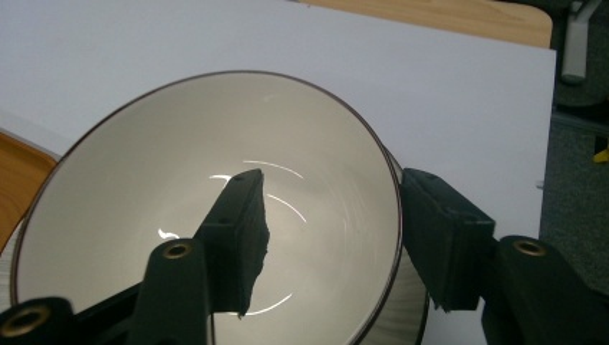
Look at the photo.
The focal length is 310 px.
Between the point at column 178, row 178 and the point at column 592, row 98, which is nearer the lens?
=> point at column 178, row 178
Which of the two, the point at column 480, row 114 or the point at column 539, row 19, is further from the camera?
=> point at column 539, row 19
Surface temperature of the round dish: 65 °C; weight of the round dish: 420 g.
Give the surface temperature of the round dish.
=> 65 °C
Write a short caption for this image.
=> Gripper closing on a dish's rim
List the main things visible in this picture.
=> A cream round dish with a dark rim, another dish partly hidden beneath it, a black gripper, a white surface, some wood and a dark floor.
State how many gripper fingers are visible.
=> Two gripper fingers are visible.
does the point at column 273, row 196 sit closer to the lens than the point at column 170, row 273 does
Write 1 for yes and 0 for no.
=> 0
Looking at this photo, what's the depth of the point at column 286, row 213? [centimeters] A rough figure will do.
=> 17
